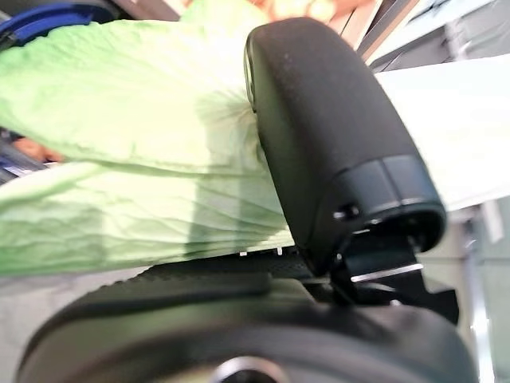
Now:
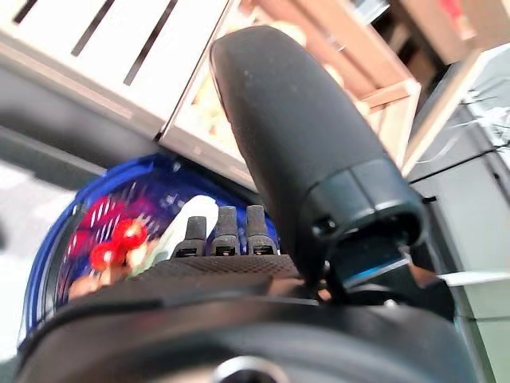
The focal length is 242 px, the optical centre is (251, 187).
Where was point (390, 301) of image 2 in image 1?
on the gripper
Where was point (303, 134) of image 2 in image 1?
moved
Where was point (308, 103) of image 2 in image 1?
moved
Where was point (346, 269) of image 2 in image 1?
on the gripper
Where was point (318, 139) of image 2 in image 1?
moved
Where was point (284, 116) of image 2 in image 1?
moved
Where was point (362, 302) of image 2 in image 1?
on the gripper
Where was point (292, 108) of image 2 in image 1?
moved
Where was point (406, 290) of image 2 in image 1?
on the gripper
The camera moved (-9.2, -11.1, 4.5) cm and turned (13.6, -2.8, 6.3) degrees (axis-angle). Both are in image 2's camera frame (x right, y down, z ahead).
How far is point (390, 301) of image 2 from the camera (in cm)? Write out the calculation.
In image 1: it moves with the camera, so can't triangulate
Depth by eye ≈ 5.3 cm
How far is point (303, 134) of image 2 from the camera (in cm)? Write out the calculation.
In image 1: it moved, so can't triangulate
Depth by eye ≈ 5.9 cm
